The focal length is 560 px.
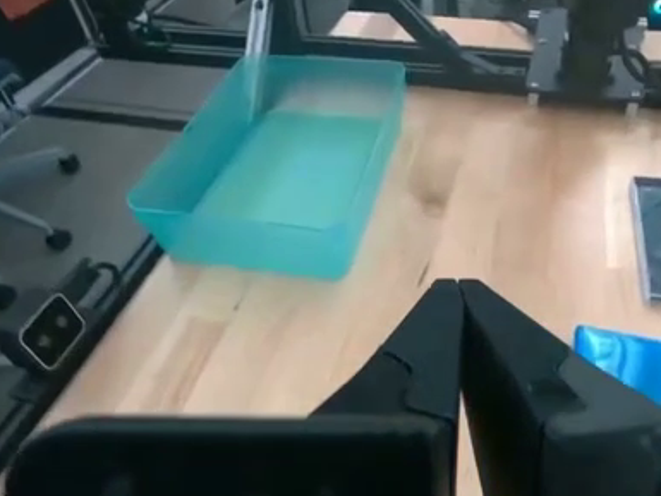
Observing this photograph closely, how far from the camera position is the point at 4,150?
6.965 feet

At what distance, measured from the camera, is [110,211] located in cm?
180.0

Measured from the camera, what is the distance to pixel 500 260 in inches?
17.87

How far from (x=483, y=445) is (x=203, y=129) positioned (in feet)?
1.67

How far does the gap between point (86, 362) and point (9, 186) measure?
1756 millimetres

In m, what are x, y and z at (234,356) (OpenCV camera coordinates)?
(-0.070, 0.080, 0.430)

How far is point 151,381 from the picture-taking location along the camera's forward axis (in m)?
0.42

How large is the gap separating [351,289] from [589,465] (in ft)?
1.34

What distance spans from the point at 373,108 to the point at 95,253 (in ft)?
4.23

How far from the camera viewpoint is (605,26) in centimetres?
53.1

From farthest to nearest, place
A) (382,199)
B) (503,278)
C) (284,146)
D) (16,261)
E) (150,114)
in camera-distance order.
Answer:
(150,114)
(16,261)
(284,146)
(382,199)
(503,278)

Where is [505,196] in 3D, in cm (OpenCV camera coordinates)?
(16.6, -4.9, 50.5)

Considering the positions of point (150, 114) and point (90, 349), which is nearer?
point (90, 349)

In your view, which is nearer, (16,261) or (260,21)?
(260,21)

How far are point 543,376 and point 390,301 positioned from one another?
1.239ft

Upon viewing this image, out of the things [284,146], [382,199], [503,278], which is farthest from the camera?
[284,146]

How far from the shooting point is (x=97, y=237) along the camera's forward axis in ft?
5.66

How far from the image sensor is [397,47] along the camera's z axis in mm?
671

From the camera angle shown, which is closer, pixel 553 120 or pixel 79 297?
pixel 79 297

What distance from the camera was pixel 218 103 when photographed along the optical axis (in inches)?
22.30

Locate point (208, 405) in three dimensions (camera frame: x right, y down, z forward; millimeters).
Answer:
(-83, 109, 404)

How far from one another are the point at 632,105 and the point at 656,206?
0.15m

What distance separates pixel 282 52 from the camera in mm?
688
